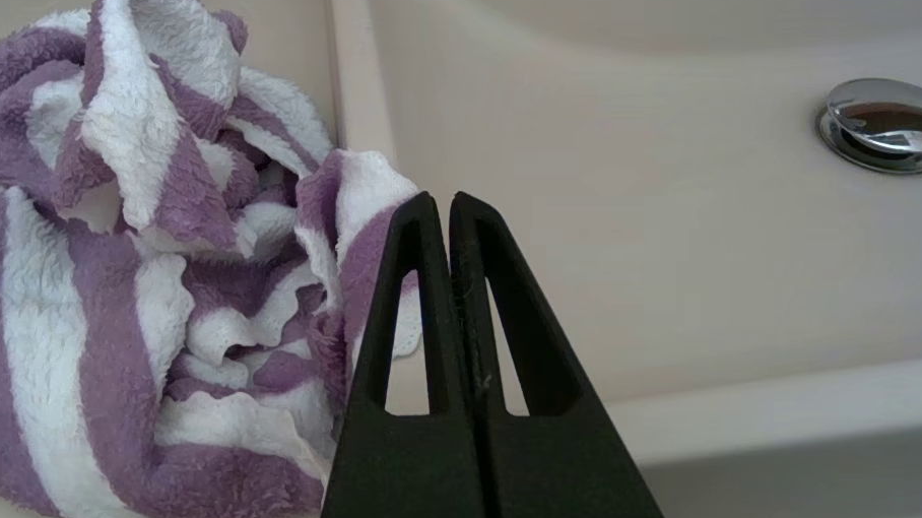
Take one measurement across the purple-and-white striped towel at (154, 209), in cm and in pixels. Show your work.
Real size ≈ 14.5 cm
Edges: (61, 517), (216, 10)
Size in the image = √((216 − 61)² + (517 − 10)²) = 530 px
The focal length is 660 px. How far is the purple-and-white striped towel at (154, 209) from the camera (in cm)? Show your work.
Distance from the camera = focal length × real size ÷ size in the image = 660 × 14.5 ÷ 530 = 18.1 cm
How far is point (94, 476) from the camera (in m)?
0.167
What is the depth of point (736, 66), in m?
0.401
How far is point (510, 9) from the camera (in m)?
0.396
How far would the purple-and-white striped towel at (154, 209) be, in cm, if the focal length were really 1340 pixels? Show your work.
Distance from the camera = focal length × real size ÷ size in the image = 1340 × 14.5 ÷ 530 = 36.7 cm
